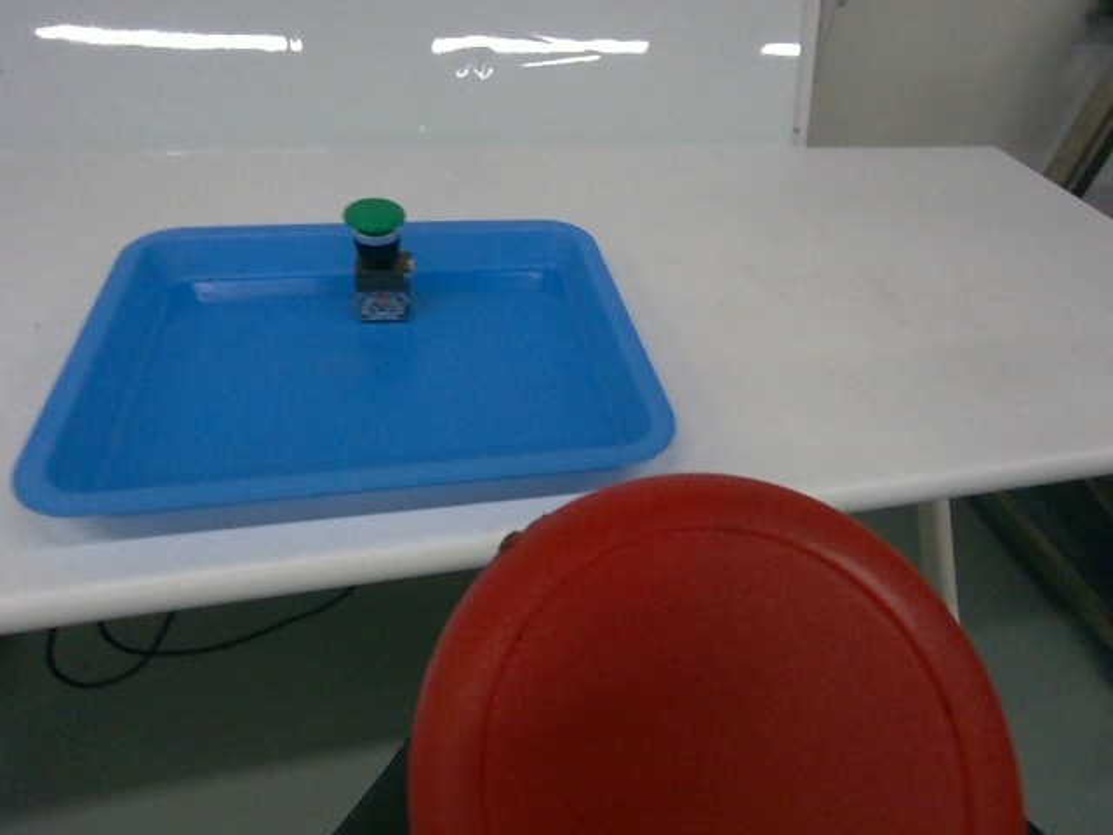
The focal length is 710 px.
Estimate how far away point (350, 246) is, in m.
0.504
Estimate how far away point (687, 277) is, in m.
0.564
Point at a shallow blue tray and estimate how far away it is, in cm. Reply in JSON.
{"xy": [527, 355], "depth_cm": 46.6}
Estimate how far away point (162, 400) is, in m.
0.404
